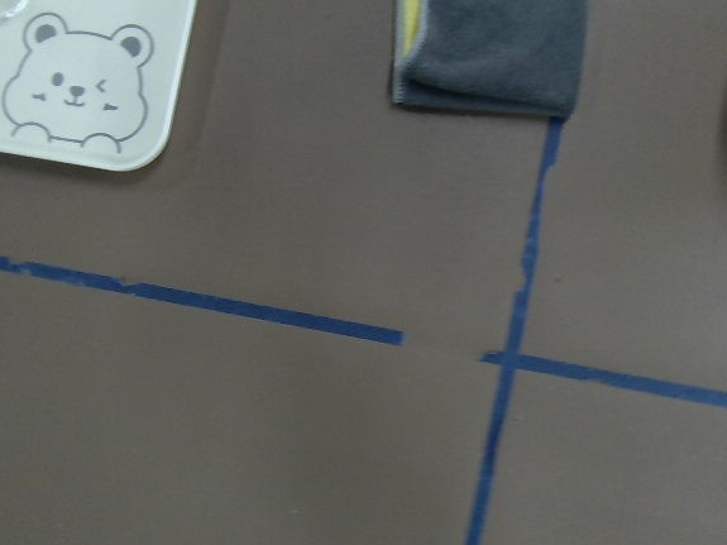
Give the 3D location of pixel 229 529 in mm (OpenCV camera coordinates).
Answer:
(-89, 170, 388)

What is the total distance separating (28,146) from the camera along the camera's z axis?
0.404 m

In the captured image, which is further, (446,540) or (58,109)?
(58,109)

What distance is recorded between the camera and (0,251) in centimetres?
40.7

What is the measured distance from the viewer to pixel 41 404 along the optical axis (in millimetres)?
399

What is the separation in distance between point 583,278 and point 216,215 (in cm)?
25.1

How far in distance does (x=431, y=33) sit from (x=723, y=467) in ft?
1.121

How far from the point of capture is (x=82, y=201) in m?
0.406

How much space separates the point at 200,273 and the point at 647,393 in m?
0.308

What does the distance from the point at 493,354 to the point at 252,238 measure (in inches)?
7.10

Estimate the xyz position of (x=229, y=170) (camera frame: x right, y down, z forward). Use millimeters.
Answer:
(-92, -71, 403)

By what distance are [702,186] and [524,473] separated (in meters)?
0.224

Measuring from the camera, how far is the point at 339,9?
1.339 feet

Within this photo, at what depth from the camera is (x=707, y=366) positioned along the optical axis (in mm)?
380

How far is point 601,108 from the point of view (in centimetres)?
39.3

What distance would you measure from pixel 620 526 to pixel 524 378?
112 mm

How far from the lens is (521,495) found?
381 mm

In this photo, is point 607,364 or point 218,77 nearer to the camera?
point 607,364

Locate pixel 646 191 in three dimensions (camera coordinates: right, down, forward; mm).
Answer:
(189, -54, 389)

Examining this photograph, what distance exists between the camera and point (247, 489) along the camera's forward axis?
38.9cm
